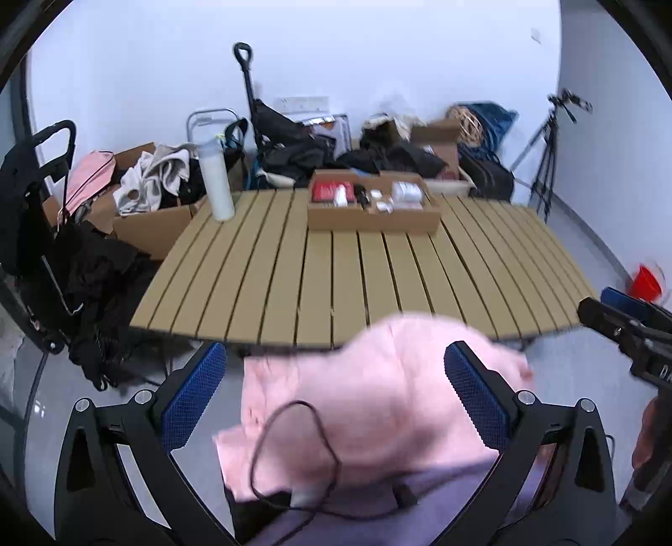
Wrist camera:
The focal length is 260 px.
Operator: Is the spot at (314,108) nearer to the camera than the pink cloth seen at (378,403), or the other way round?
Robot: the pink cloth seen at (378,403)
Operator: Which lies at the greater depth: the spot at (428,417) or the spot at (202,295)?
Robot: the spot at (202,295)
Operator: Where along the depth axis is the spot at (213,363), counting from the camera?
Robot: 3.7 inches
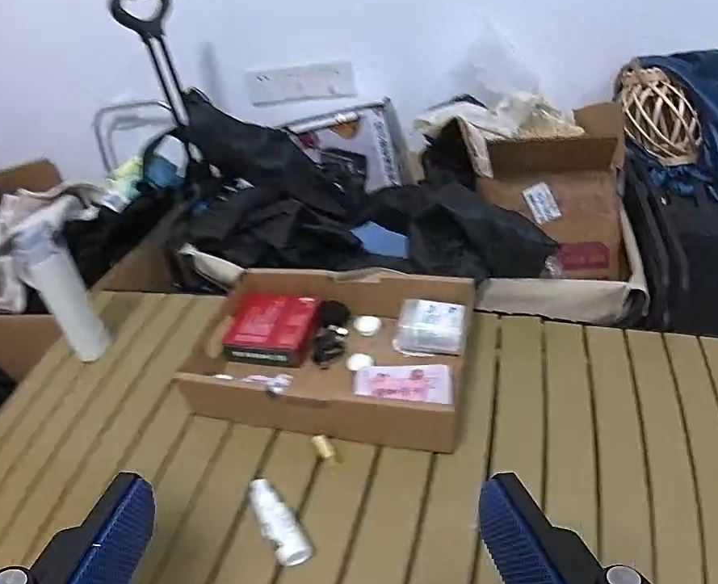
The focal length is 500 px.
Operator: Is the spot at (10,41) nearer to the camera than the pink packet seen at (406,381), or the other way round?
Robot: the pink packet seen at (406,381)
Operator: Which lies at the greater depth: the red box seen at (274,321) or the slatted tan table seen at (607,482)?
Robot: the red box
Operator: Where along the depth axis is the tall white tumbler seen at (72,296), counting from the camera?
Robot: 24.3 inches
